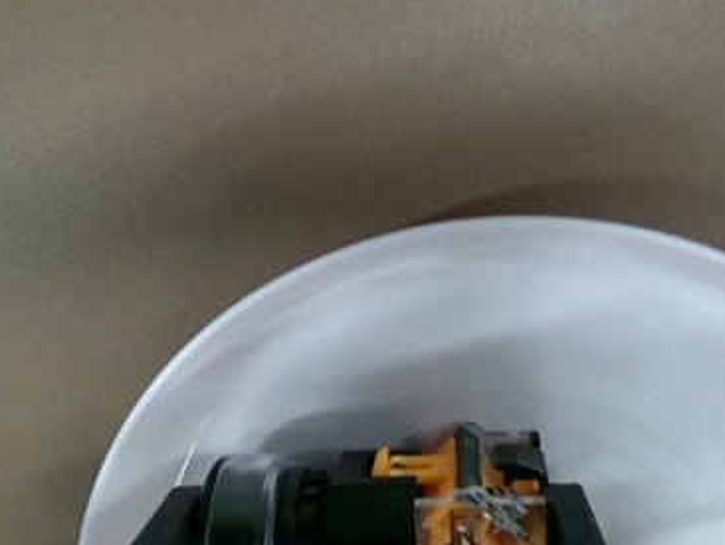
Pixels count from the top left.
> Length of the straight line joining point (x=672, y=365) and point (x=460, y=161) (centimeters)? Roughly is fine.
about 6 cm
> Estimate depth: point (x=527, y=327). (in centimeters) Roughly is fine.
about 15 cm
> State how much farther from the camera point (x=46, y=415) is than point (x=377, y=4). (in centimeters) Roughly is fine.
about 3 cm
